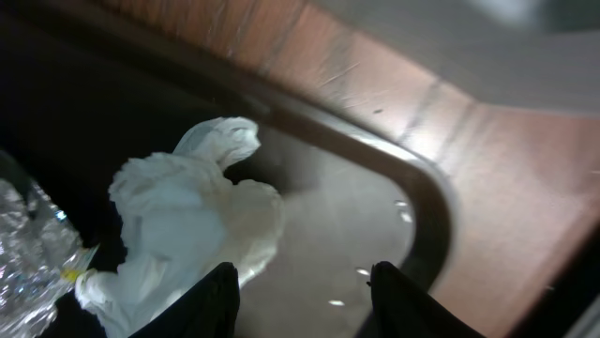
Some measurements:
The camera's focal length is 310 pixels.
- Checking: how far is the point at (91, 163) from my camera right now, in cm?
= 10.7
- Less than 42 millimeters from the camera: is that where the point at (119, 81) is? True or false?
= false
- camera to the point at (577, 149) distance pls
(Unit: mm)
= 152
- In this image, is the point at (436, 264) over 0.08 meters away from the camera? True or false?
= true
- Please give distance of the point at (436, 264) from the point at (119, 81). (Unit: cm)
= 14.9
